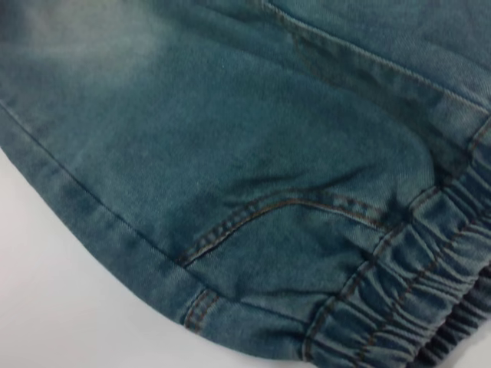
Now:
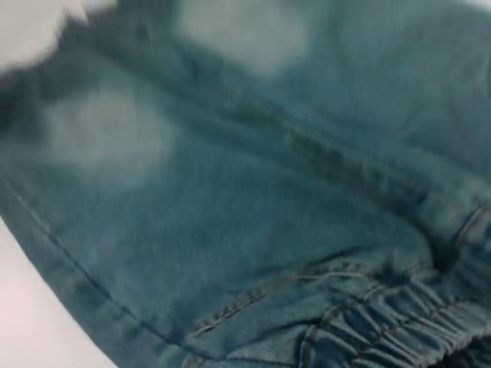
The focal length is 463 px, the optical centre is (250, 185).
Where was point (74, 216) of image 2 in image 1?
[56, 116]
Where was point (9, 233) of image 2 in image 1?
out of view
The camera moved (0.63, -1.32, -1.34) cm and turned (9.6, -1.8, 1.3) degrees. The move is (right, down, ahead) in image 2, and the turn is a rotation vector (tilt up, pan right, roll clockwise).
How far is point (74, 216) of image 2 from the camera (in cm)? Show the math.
In image 1: (56, 116)
Lens distortion: small
With the camera's turn undone = (56, 116) rotated by (-9.6, 1.8, -1.3) degrees = (74, 199)
Parallax in y = 199 − 216 = -17 px
Pixels from centre = 199 − 185 = 14 px
Depth = (focal length × move down − pixels from centre × move ahead) / parallax = (463 × (-1.32) − 14 × (-1.34)) / (-17) = (-611.16 − (-18.76)) / (-17) = -592.4 / (-17) = 34.8 cm
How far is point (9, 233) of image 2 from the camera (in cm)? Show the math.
In image 1: out of view, so can't triangulate
Estimated depth ≈ 37.2 cm
